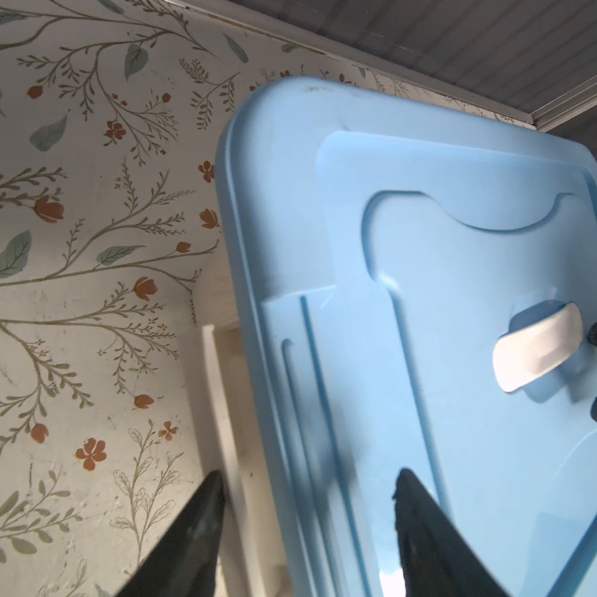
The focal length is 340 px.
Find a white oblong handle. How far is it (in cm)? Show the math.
Pixel: (539, 347)
Endpoints: (528, 326), (550, 370)
Size in pixels = sqrt((550 - 528)**2 + (370 - 326)**2) = 49 px
Physical size ~ 2.7 cm
Depth = focal length * physical size / size in pixels = 340 * 2.7 / 49 = 18.7 cm
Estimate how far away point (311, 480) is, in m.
0.092
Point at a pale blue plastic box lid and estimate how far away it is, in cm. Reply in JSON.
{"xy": [413, 220], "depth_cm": 13.7}
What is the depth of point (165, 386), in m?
0.240
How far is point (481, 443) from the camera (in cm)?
13.8
